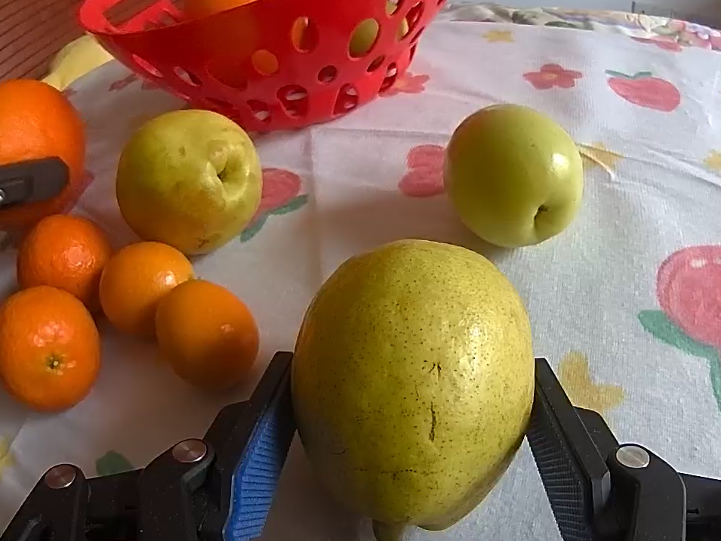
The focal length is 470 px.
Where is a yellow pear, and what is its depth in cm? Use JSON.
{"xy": [189, 178], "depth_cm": 14.8}
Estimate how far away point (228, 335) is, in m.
0.128
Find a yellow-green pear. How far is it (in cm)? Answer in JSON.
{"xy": [415, 382], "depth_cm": 8.3}
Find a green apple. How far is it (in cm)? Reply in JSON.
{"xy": [513, 174], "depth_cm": 14.4}
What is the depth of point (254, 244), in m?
0.189
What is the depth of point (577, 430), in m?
0.082
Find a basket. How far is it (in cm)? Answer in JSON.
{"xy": [302, 57], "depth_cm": 18.6}
